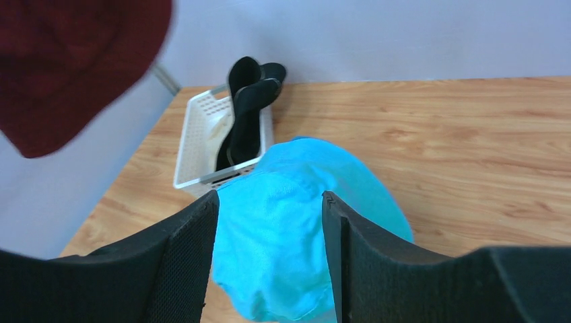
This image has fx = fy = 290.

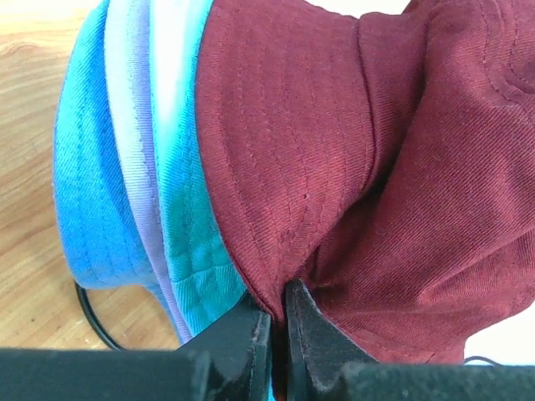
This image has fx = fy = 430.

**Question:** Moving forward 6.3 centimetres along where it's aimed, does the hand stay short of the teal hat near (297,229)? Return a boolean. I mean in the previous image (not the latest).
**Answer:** false

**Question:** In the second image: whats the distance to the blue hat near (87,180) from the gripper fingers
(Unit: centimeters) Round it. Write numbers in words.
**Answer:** seven centimetres

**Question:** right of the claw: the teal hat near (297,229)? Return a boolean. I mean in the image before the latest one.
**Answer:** true

